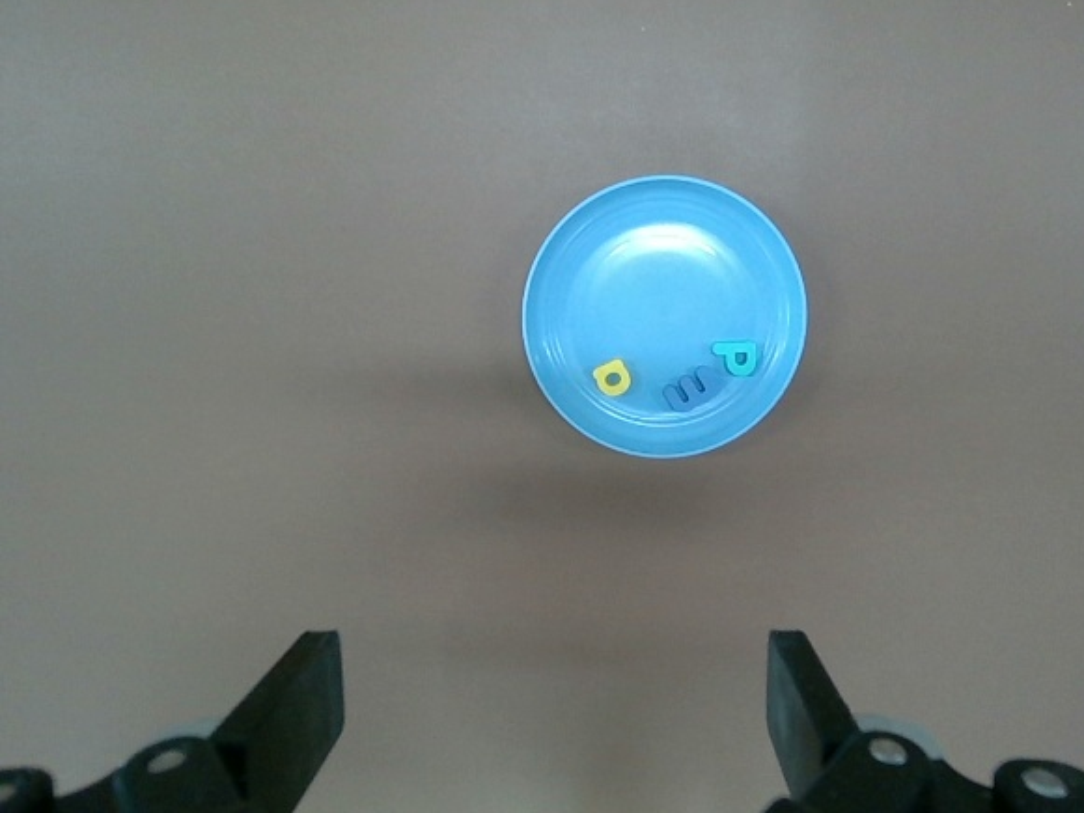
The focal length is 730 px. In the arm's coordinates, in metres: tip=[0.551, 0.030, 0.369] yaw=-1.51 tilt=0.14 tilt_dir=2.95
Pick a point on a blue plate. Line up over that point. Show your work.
Blue plate: at (635, 254)
Going straight down, the gripper lands at: (606, 345)
Offset right in the picture ~ 0.022 m
Offset up in the picture ~ 0.065 m
Picture right, in the arm's axes = (cos(yaw), sin(yaw)) = (cos(-1.51), sin(-1.51)) = (0.061, -0.998)
Picture up, in the arm's axes = (-sin(yaw), cos(yaw)) = (0.998, 0.061)
Move = offset right * picture right + offset up * picture up = 0.022 * (0.061, -0.998) + 0.065 * (0.998, 0.061) = (0.066, -0.018) m
Goal = tip + move = (0.551, 0.030) + (0.066, -0.018) = (0.617, 0.012) m
Length of the move = sqrt(0.066**2 + (-0.018)**2) = 0.068 m
Already lined up (within 0.02 m)? 0.068 >= 0.02, so no
